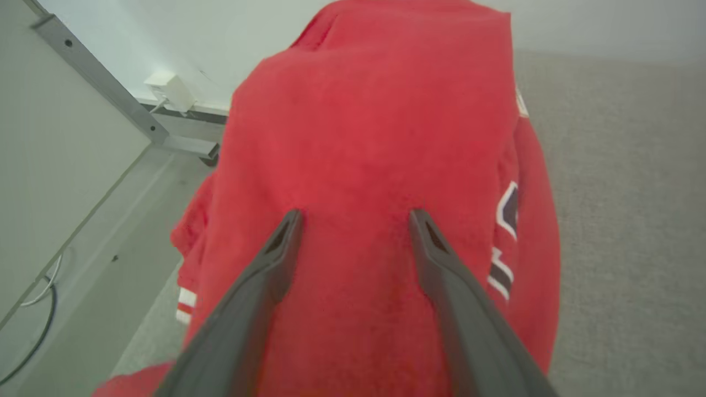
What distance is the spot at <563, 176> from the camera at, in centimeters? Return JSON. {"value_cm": 15.2}
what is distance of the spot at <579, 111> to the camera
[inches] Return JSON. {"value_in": 7.0}
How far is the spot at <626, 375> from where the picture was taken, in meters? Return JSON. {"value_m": 0.100}
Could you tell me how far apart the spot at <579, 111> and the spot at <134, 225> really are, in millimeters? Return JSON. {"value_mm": 819}
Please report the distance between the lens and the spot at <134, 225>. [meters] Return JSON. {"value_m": 0.621}
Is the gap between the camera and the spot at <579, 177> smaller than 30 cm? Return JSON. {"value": true}
